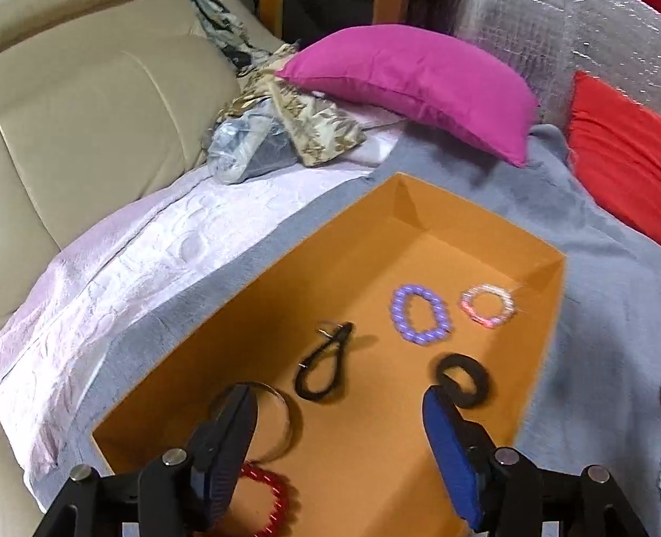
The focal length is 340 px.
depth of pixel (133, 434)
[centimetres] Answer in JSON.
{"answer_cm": 17.4}
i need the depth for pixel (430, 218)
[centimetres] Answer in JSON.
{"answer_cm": 35.1}
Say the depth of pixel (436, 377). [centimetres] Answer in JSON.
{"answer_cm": 23.2}
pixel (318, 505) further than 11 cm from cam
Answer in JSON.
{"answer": true}
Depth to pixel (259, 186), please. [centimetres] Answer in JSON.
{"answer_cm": 45.5}
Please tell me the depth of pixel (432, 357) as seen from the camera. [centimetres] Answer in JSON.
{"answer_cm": 24.8}
